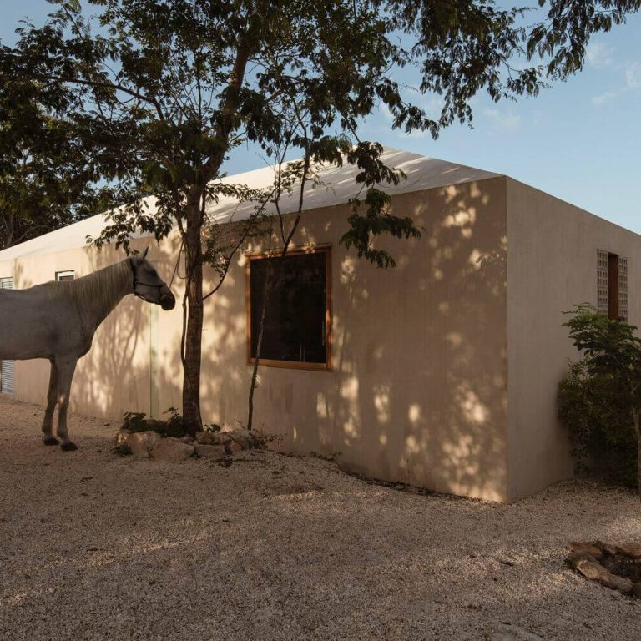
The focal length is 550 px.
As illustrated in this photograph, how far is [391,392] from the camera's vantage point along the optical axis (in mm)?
5195

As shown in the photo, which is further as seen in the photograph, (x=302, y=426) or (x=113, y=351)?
(x=113, y=351)

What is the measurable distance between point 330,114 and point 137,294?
2659 millimetres

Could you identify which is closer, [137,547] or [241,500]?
[137,547]

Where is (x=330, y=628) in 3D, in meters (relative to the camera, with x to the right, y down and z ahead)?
(0.04, 1.35, 2.40)

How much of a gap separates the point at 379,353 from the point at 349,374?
42 cm

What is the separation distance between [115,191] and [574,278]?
5.19 m

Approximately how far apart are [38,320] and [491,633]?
16.2 ft

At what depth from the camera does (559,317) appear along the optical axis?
530cm

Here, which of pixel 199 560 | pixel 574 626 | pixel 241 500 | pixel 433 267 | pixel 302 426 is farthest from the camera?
pixel 302 426

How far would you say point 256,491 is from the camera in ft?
14.2

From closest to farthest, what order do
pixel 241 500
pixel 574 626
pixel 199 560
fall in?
pixel 574 626
pixel 199 560
pixel 241 500

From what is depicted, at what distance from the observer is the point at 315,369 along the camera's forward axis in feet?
18.9

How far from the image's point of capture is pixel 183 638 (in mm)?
2275

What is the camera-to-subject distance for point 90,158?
232 inches

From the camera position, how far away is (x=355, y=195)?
544cm

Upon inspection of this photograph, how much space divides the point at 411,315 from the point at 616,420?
1.95 meters

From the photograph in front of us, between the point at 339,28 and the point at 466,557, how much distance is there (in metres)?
4.64

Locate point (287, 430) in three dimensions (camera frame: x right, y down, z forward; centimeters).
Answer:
(-36, 121, 601)

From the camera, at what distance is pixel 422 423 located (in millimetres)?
4965

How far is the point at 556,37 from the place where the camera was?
579 centimetres

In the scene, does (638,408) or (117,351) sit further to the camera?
(117,351)

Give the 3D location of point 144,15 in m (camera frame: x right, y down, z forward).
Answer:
(-1.65, -2.86, 5.11)
